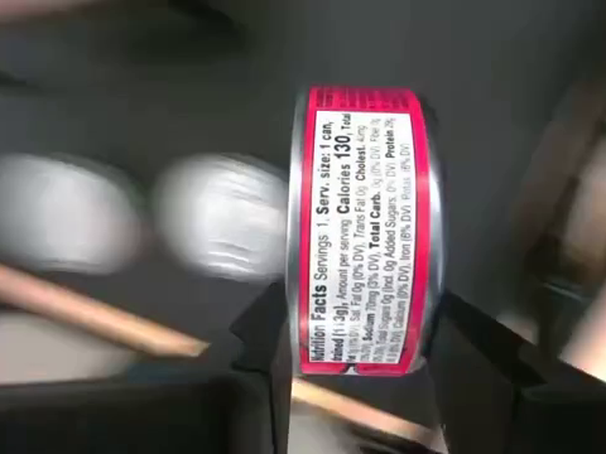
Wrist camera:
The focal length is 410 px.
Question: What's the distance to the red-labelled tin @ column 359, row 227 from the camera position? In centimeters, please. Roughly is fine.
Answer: Approximately 8 cm.

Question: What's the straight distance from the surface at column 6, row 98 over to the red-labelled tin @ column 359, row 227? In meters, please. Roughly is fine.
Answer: Somewhere around 0.36 m.

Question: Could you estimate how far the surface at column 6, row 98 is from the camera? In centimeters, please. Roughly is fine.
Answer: The camera is 33 cm from the surface at column 6, row 98.

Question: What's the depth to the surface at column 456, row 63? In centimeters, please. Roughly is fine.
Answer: Depth: 26 cm.

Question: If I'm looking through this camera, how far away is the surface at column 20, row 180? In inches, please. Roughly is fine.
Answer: The surface at column 20, row 180 sits about 12 in away.

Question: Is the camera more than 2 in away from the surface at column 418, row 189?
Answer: Yes.

